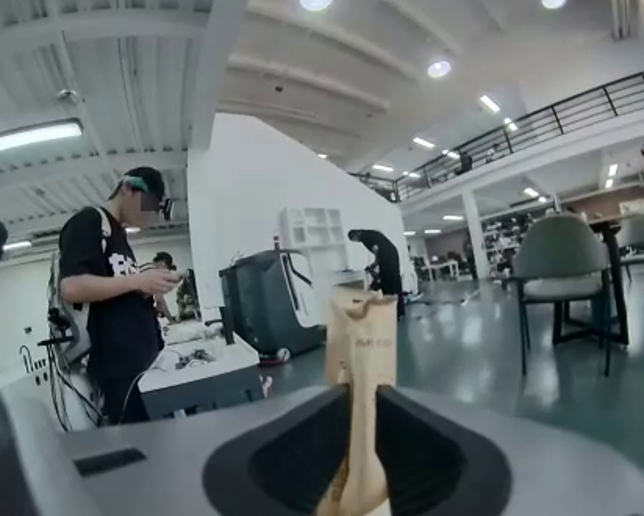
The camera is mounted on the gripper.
**nearer the camera? point <418, 236> or point <260, 280>**
Point <260, 280>.

**What distance is there between point <294, 361> and point <213, 94> (m)?**
2.46 m.

**I want to know how far point <294, 361> is from the camera. Use m.**
2.07 m.

**If you measured straight from point <418, 236> to point <493, 244> with a ruler, what would you get (m)?**
3.24 m.

**Point <260, 280> and point <282, 135>: distance (m)?**
2.99 m.

**From where this photo was taken, how far away is point <207, 139> (m)?**
2.42 m.

**depth from camera for point <282, 135>
Use m.**
4.02 m.

**Work out how far point <493, 244> is from the camera's viewpoint. Use m.**
4.82 m.

